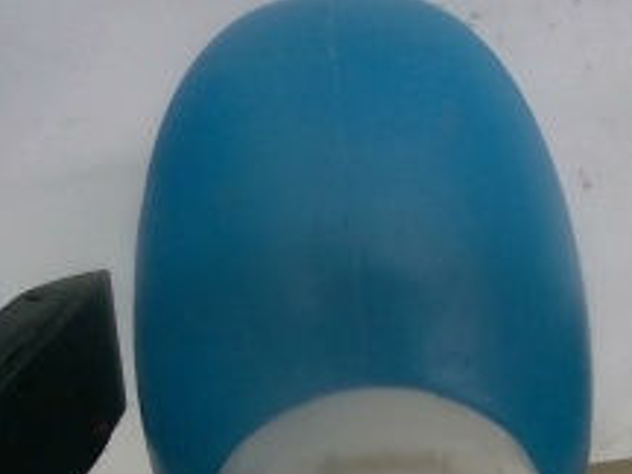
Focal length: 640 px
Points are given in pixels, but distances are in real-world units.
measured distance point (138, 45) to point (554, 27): 13.4 centimetres
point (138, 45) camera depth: 20.8 centimetres
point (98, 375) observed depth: 9.4 centimetres
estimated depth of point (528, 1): 20.3 centimetres
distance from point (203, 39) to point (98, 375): 14.1 centimetres
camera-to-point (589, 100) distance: 21.2 centimetres
